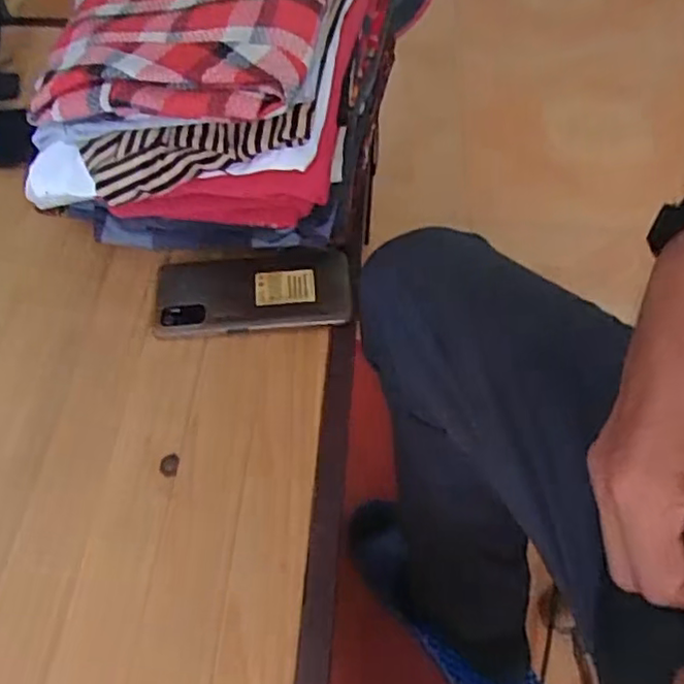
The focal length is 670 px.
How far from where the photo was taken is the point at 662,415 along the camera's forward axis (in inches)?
11.37

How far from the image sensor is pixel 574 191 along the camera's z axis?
1.214 metres

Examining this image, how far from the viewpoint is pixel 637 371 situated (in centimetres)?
30.4

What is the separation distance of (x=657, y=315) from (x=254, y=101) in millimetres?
281

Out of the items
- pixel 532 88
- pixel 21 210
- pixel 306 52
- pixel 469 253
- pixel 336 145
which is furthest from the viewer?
pixel 532 88

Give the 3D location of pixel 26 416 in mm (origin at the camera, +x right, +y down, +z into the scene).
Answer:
(-232, 54, 493)

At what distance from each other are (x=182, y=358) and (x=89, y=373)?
0.231 ft

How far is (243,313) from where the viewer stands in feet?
1.807

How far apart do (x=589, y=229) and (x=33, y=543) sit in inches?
38.93

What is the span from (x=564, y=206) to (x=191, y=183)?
86.0cm

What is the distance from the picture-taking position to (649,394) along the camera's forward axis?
294 mm

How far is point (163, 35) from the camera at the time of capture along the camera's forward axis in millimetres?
463

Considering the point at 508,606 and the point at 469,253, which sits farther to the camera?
the point at 508,606

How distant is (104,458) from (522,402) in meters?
0.301

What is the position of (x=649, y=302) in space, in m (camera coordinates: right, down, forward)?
(0.138, -0.018, 0.306)

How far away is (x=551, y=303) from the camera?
52.3 cm

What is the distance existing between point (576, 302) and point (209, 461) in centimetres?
30.0

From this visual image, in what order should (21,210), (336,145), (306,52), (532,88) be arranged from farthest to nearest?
(532,88) > (21,210) > (336,145) > (306,52)

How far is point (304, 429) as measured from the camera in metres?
0.508

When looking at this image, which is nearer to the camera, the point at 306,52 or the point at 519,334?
the point at 306,52

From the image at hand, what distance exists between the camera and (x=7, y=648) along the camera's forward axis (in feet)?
1.361

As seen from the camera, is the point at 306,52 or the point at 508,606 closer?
the point at 306,52

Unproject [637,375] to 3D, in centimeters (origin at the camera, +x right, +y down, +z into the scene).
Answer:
(13.1, 1.4, 30.3)
